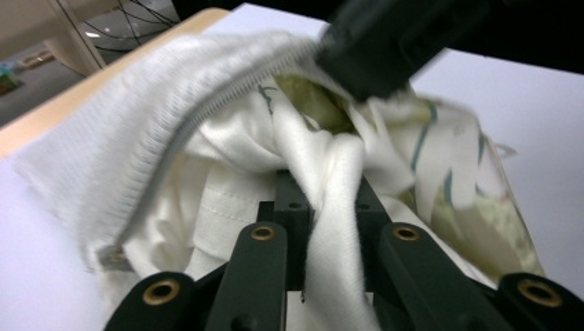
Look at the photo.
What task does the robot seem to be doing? It seems to be pulling white fabric into or out of an open zipped bag.
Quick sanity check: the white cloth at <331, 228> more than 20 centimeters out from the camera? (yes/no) No
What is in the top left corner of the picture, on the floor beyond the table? Dark cables
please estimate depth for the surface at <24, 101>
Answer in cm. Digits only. 153
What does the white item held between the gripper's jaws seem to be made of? Soft fabric
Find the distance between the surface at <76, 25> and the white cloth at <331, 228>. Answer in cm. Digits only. 174
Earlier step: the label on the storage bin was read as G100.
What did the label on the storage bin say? The label on the storage bin said G100.
